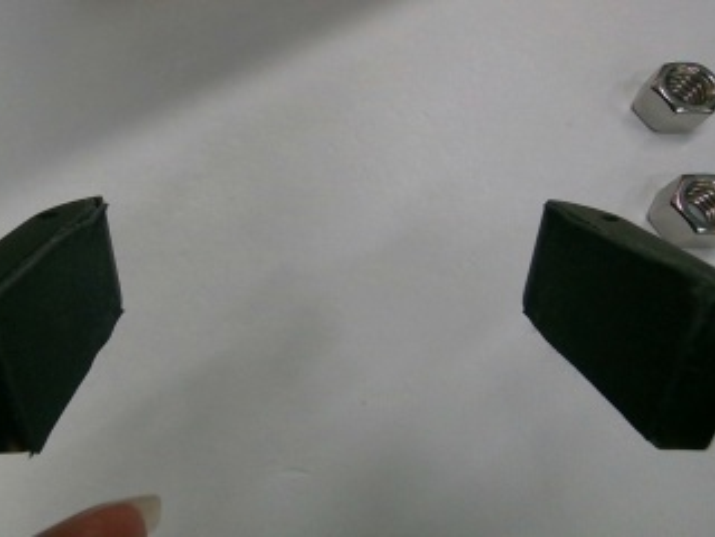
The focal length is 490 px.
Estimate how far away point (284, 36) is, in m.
0.19
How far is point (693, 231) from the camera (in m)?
0.15
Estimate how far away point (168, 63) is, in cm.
18.9
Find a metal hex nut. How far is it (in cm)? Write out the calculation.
Location: (700, 206)
Edge pixels: (699, 175), (699, 247)
Size in the image = 247 - 175 = 72 px
True size ≈ 2.3 cm
Depth = focal length * true size / size in the image = 490 * 2.3 / 72 = 15.7 cm
